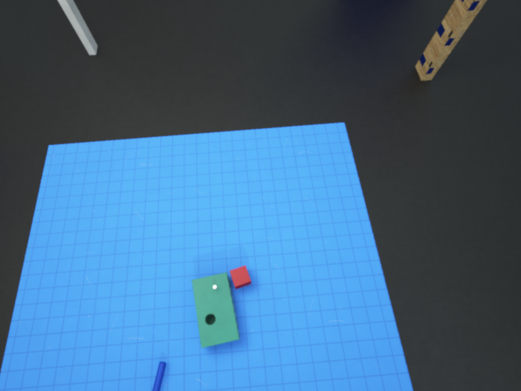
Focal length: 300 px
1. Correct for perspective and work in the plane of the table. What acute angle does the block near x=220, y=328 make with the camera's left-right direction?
77 deg
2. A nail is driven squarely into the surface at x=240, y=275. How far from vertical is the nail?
0 deg
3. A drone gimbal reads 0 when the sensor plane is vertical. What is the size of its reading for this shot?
64 deg
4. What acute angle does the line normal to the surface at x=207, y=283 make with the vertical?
0 deg
